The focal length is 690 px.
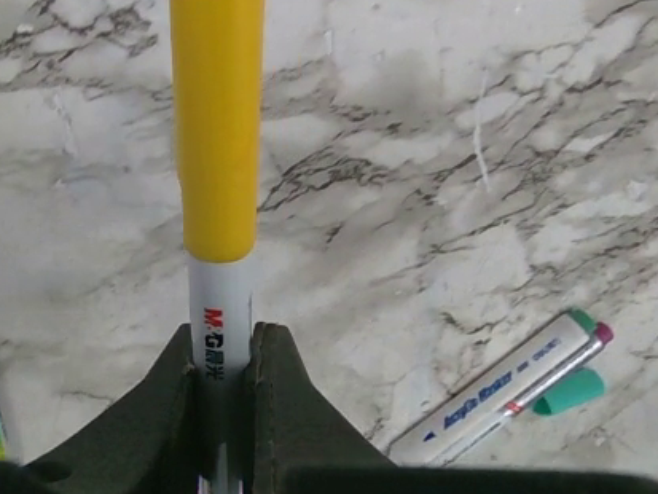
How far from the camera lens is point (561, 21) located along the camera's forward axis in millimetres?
226

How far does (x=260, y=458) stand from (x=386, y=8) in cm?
15.0

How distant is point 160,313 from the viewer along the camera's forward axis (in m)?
0.195

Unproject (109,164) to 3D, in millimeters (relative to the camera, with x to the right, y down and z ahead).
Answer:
(-56, -21, 173)

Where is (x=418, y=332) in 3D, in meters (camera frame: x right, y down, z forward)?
(0.031, 0.030, 0.247)

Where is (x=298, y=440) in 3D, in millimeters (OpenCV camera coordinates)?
(-4, 23, 83)

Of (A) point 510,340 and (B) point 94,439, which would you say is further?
(A) point 510,340

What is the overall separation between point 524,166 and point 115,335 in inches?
5.76

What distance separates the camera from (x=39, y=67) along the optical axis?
0.513 feet

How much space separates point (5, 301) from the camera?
0.172 metres

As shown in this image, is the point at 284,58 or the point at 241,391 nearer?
the point at 241,391

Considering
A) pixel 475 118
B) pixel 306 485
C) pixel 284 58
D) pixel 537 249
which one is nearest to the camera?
pixel 306 485

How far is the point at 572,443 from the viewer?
319 mm

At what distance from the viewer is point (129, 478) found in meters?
0.066

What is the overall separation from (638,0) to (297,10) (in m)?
0.126

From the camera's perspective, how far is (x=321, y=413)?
93 mm

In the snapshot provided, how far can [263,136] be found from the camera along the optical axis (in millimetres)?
191

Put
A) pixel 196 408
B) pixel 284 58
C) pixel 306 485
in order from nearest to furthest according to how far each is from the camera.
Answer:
pixel 306 485 < pixel 196 408 < pixel 284 58

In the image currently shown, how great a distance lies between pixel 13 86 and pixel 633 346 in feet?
0.886

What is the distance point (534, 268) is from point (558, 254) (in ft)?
0.037

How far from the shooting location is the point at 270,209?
200mm

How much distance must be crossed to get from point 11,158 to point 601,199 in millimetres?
206
